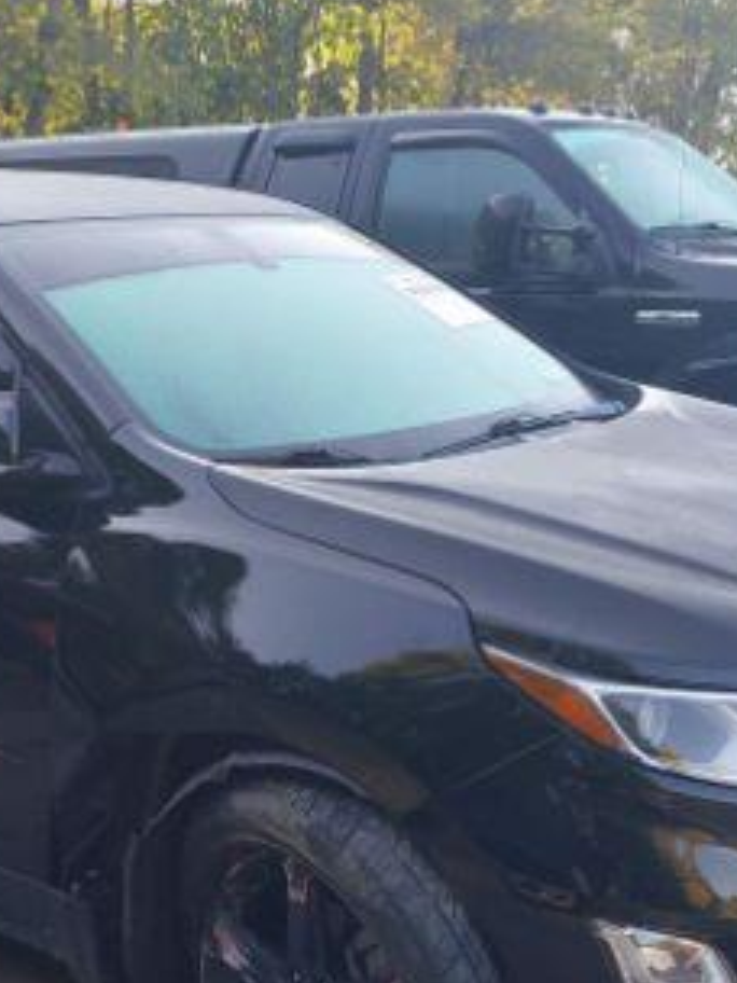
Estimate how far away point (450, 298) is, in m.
4.46
